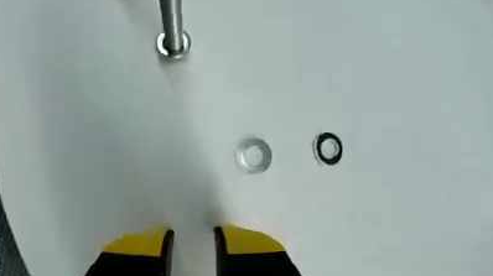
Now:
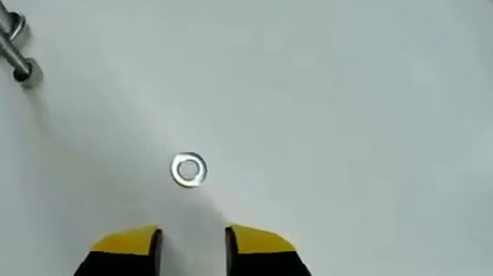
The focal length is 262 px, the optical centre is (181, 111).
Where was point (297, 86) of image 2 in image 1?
[406, 96]
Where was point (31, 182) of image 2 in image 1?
[158, 137]
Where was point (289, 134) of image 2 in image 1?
[397, 136]
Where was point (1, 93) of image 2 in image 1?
[120, 28]
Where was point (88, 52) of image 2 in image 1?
[233, 9]
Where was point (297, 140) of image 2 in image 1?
[402, 143]
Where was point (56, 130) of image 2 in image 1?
[196, 83]
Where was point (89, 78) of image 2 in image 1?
[236, 36]
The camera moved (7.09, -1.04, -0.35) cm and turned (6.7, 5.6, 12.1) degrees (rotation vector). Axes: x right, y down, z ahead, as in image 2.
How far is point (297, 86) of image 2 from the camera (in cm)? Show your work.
In image 1: (406, 96)
Lens distortion: too large to triangulate
Depth by eye: about 16.2 cm
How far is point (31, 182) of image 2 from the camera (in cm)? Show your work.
In image 1: (158, 137)
Lens distortion: too large to triangulate
Depth by eye: about 13.7 cm
